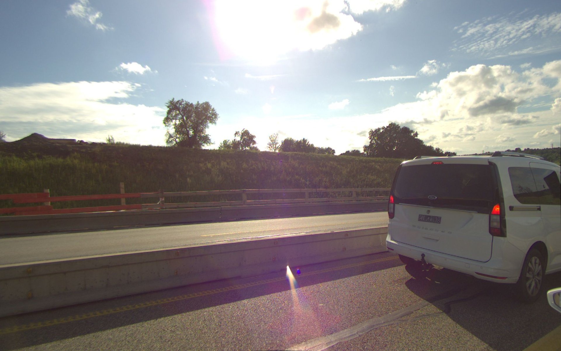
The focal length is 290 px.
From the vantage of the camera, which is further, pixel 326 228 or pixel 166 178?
pixel 166 178

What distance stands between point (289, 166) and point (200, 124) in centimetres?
2902

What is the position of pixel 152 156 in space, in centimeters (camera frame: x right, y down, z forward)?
(-2014, -313, 4456)

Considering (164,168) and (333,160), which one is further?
(333,160)

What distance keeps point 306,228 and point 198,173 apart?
1515 inches

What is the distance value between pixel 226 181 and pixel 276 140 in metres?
33.3

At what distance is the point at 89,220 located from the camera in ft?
30.2

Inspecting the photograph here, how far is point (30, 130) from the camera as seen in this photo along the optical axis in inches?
1633

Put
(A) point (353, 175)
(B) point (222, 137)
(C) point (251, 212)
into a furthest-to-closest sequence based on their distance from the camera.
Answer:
(B) point (222, 137)
(A) point (353, 175)
(C) point (251, 212)

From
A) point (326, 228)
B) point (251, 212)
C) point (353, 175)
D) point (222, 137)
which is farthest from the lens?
point (222, 137)

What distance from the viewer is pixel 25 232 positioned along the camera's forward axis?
807cm

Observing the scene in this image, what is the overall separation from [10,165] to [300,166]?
4259cm

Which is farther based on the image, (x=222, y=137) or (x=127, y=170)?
(x=222, y=137)

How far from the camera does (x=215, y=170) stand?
4650cm

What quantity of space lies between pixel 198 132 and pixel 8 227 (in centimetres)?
6097

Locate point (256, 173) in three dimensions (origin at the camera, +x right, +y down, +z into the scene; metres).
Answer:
(-4.57, -0.68, 49.56)

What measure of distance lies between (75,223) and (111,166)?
34.9 meters

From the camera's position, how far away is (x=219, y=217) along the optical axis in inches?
444

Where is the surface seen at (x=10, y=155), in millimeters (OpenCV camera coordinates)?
(-33562, -2659, 35503)

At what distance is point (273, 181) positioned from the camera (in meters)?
49.0

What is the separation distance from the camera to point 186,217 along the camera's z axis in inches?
420

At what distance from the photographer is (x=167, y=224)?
9.59m

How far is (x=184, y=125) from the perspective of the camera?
6639cm
